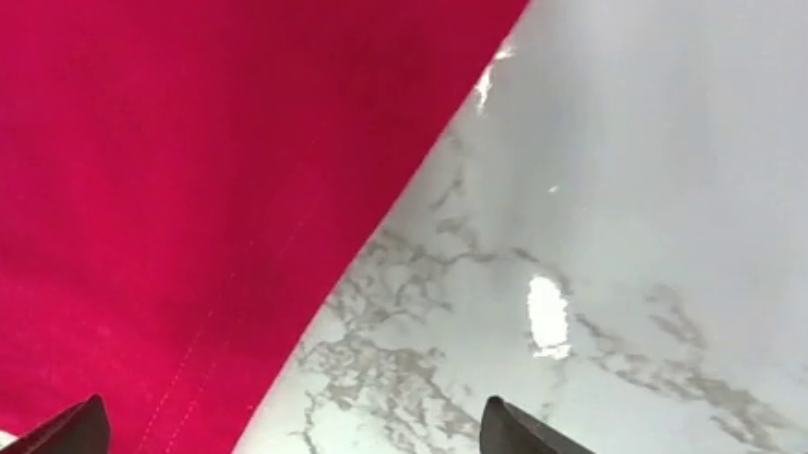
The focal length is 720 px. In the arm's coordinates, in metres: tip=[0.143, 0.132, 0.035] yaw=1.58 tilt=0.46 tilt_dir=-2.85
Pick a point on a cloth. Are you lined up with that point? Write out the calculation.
Cloth: at (65, 137)
Going straight down, the gripper lands at: (308, 356)
Offset right in the image ≈ -0.051 m
Offset up in the image ≈ 0.052 m
Image right, in the arm's axes = (cos(yaw), sin(yaw)) = (cos(1.58), sin(1.58)) = (-0.009, 1.000)
Image up, in the arm's axes = (-sin(yaw), cos(yaw)) = (-1.000, -0.009)
Move = offset right * image right + offset up * image up = -0.051 * (-0.009, 1.000) + 0.052 * (-1.000, -0.009) = (-0.052, -0.051) m
Target = tip + move = (0.143, 0.132) + (-0.052, -0.051) = (0.091, 0.081) m
Distance to move = sqrt((-0.052)^2 + (-0.051)^2) = 0.073 m
Lined up (within 0.02 m)? 0.073 >= 0.02, so no
